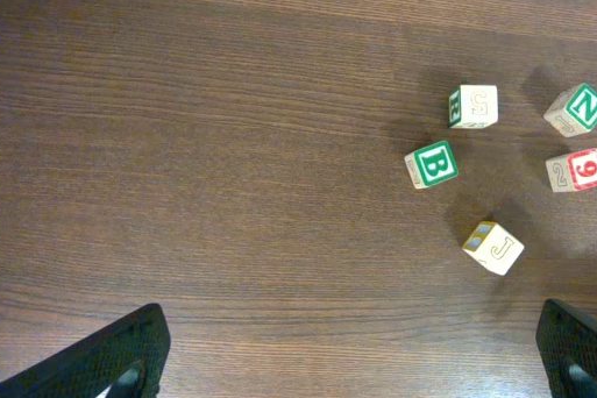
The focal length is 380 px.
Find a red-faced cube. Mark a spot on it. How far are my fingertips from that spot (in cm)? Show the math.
Where the fingertips would meet: pixel (352, 323), depth ≈ 9.5 cm
Red-faced cube: pixel (576, 170), depth ≈ 30.7 cm
Ahead = object depth - fingertip depth = 30.7 - 9.5 = 21.2 cm
Right of the fingertips ≈ 18.1 cm
Down from the fingertips ≈ -4.9 cm
Distance = √(ahead² + right² + down²) = √(21.2² + 18.1² + (-4.9)²) = 28.3 cm
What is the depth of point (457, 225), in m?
0.328
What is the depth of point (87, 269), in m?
0.300
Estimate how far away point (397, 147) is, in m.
0.327
